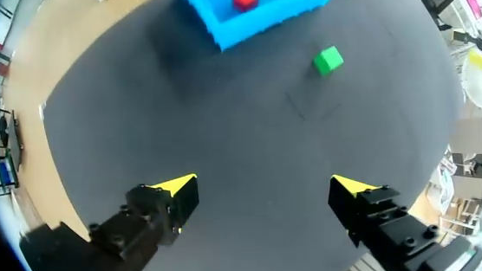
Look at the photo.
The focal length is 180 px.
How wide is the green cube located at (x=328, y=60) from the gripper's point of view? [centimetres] 3.3 centimetres
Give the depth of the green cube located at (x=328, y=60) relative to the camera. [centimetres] 24.5 centimetres
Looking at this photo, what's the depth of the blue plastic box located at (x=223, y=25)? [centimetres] 18.5 centimetres
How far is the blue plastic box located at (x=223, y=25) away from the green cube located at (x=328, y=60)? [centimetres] 15.3 centimetres
